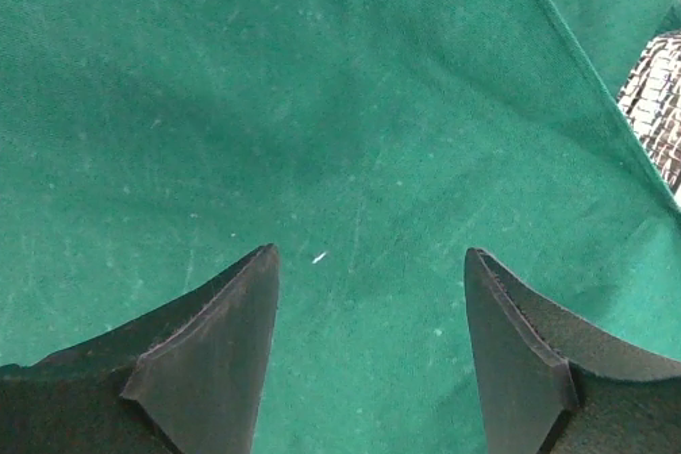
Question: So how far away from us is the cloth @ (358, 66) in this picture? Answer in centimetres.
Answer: 20.6 centimetres

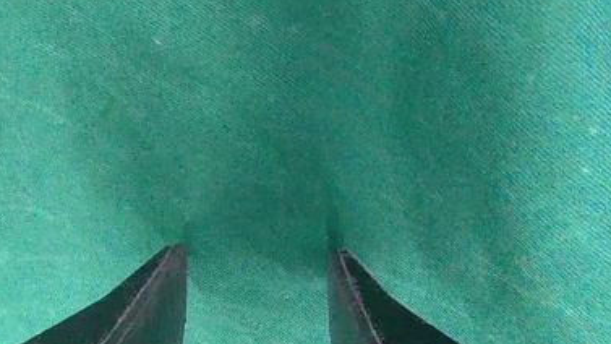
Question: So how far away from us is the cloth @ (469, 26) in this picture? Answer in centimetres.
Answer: 12.6 centimetres

